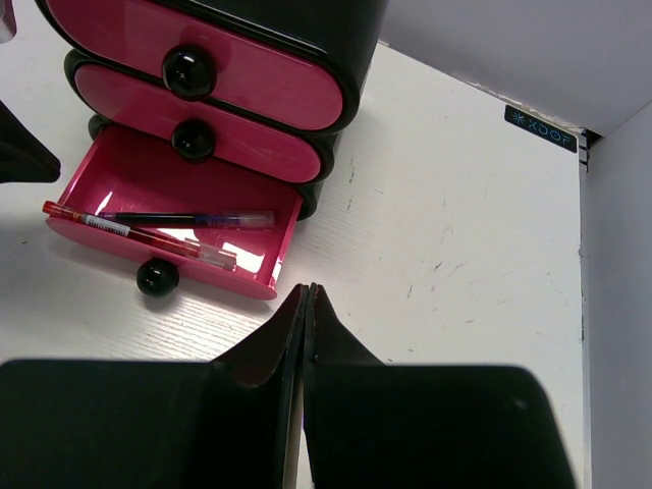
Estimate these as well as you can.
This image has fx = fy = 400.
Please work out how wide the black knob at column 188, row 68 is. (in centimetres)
2.9
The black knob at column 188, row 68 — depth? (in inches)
8.6
